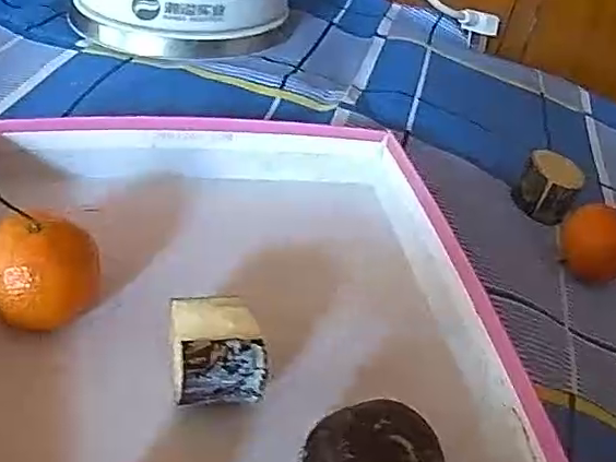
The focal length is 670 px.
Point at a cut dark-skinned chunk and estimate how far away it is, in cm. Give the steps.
Position in the image: (217, 355)
Edges: (215, 296), (223, 401)
Span in pixels = √((223 − 215)² + (401 − 296)²) = 105 px
Actual span ≈ 3.2 cm
Depth = focal length × actual span ÷ span in pixels = 670 × 3.2 ÷ 105 = 20.4 cm
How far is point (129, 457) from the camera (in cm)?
19.7
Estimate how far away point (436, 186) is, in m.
0.330
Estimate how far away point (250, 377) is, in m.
0.197
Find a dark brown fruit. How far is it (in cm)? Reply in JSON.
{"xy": [380, 459], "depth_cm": 18.0}
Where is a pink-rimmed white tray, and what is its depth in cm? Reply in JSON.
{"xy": [412, 296], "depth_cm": 26.5}
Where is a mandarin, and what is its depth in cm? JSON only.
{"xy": [40, 272], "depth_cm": 20.6}
